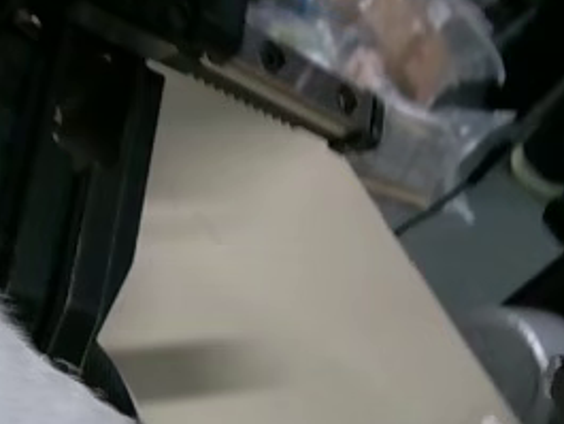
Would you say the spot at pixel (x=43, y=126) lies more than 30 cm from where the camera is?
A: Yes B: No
B
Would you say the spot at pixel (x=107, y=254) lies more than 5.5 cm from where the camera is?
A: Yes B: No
A
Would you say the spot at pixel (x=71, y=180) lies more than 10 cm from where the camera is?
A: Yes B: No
A
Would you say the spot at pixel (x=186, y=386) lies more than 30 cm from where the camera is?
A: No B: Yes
A
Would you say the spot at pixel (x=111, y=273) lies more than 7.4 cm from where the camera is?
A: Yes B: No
A
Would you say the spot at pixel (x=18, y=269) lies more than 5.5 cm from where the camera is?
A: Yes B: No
A
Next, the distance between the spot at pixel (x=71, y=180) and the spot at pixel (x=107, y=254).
1.3 cm
